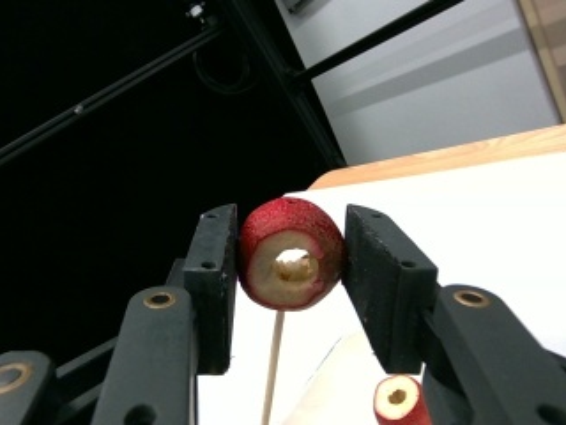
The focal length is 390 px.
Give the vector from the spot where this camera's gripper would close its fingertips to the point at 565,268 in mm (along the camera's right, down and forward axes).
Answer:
(173, 28, 136)

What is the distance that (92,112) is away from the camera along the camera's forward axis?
1.174m

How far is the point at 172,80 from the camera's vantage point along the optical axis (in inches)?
52.88

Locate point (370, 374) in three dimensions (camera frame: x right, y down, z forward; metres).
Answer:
(0.057, 0.106, 0.256)

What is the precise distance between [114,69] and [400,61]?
1.085 metres

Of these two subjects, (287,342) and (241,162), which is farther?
(241,162)

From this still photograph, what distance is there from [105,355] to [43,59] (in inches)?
52.11

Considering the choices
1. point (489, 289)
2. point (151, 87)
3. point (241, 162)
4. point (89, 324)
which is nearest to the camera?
point (489, 289)

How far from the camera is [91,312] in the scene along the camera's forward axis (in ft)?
3.795

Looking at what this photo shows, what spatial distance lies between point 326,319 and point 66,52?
1.212 metres

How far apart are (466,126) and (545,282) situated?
58.70 inches

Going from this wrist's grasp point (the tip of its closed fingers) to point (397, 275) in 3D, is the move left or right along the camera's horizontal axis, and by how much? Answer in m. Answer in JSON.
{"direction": "right", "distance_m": 0.020}

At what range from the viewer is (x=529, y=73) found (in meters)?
1.346

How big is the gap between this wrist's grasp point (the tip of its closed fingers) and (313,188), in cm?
54.1

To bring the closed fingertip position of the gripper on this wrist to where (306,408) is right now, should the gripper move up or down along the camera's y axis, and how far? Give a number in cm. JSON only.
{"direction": "down", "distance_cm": 12.0}

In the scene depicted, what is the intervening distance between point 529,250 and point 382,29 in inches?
44.46

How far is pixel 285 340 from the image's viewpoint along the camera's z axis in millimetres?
338

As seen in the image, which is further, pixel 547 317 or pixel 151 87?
pixel 151 87

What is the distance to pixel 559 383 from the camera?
0.169 feet

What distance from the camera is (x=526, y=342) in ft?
0.196

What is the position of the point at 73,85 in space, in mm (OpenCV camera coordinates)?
(-648, -391, 1142)

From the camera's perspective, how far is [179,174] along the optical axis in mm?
1352

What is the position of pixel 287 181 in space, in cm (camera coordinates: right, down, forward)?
(1.7, -13.2, 165.0)

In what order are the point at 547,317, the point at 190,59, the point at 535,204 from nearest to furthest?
the point at 547,317
the point at 535,204
the point at 190,59

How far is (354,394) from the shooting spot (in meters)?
0.251

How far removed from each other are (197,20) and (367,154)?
0.988m

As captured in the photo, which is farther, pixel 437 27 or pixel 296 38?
pixel 296 38
